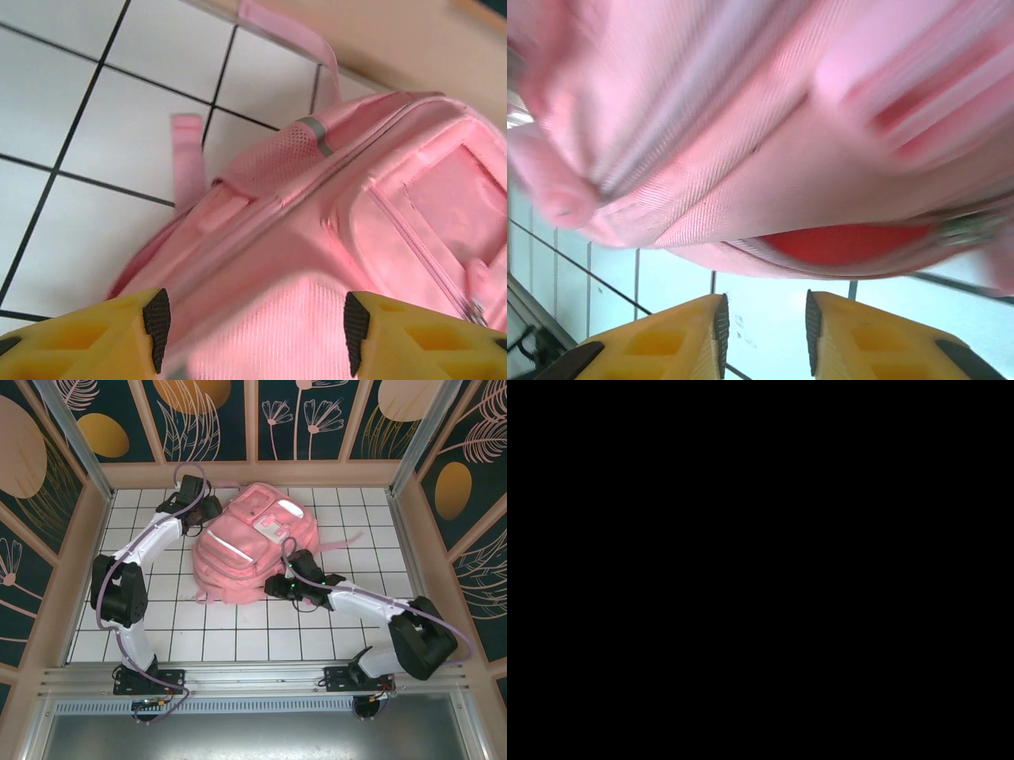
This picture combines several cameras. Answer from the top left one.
Lining my fingers up with the bag at (332,229) takes a sideways move of 42 mm right.
The camera sees the bag at (332,229) at a depth of 171 mm.
